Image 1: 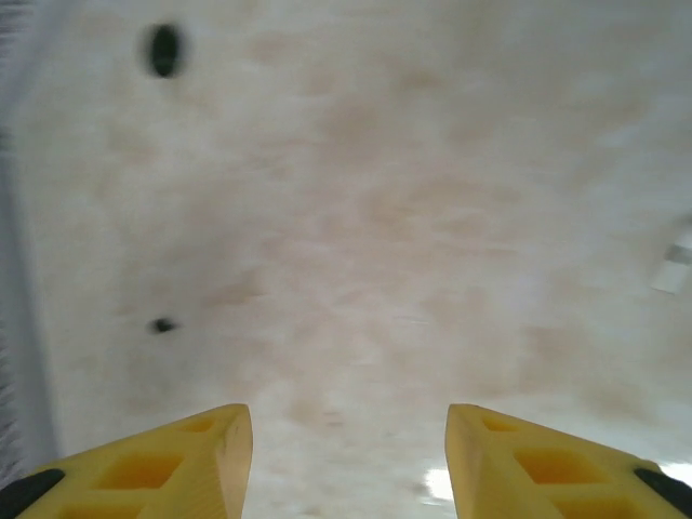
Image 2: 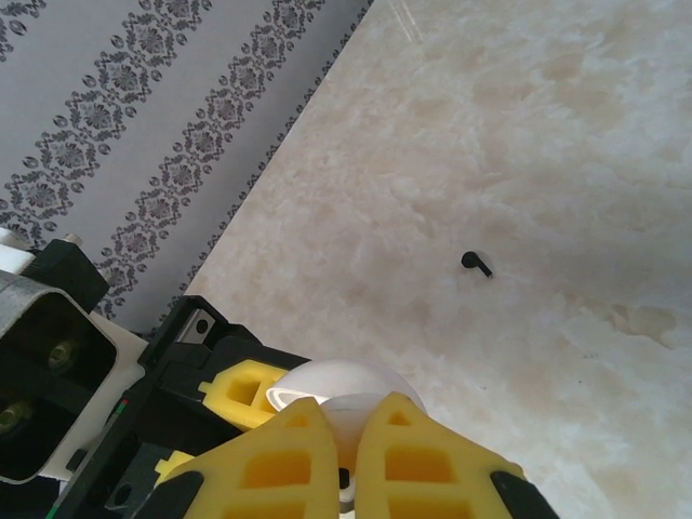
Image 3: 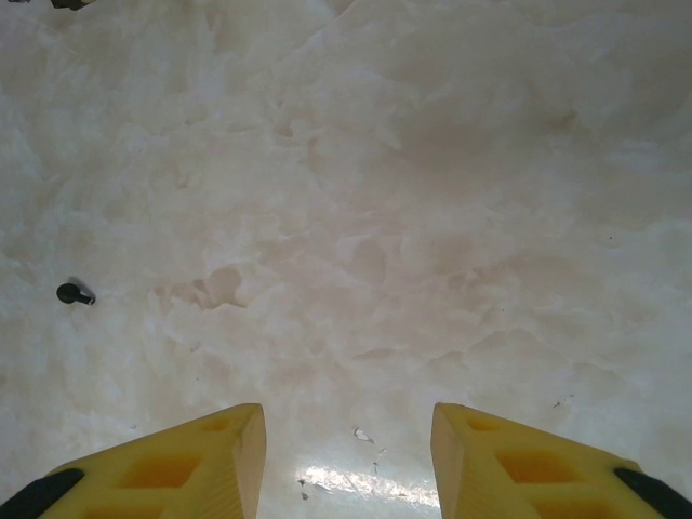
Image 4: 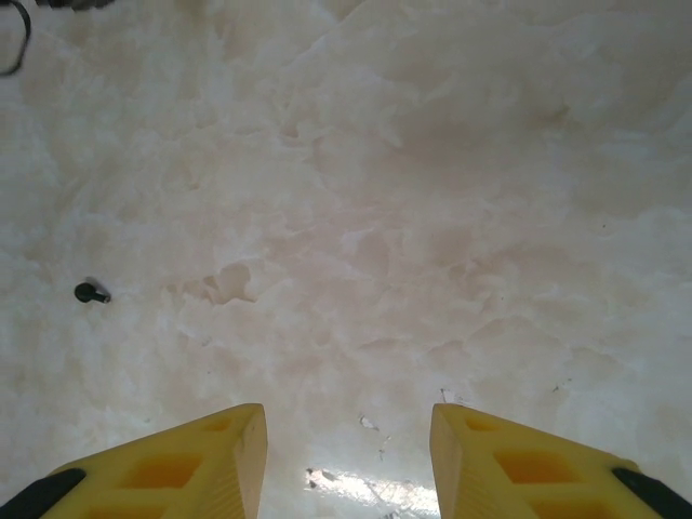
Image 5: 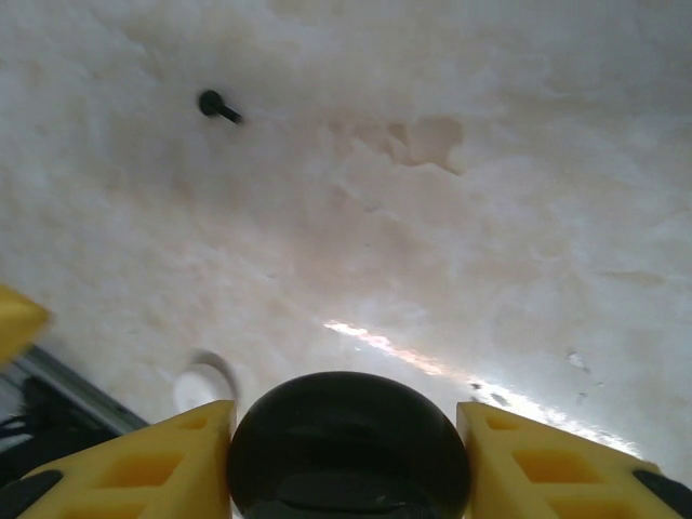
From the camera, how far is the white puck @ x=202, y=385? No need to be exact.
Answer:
about 0.30m
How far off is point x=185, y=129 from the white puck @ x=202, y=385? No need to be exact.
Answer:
about 0.18m
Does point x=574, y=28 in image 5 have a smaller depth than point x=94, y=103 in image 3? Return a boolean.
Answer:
true
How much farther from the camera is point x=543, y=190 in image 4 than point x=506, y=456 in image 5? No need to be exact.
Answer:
0.14m
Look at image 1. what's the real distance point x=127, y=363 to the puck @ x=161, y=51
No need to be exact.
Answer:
about 0.35m
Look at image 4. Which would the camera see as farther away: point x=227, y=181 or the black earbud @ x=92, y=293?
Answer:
the black earbud @ x=92, y=293
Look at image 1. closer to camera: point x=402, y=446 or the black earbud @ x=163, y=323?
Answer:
point x=402, y=446
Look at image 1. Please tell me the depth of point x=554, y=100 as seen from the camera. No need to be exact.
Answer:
about 0.22m
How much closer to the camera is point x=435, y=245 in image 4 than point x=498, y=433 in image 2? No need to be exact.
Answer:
0.10m
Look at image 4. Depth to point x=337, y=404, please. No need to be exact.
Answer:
about 0.25m
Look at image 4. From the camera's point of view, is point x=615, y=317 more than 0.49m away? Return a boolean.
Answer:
false
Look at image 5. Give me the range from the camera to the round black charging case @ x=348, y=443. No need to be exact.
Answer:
about 0.07m
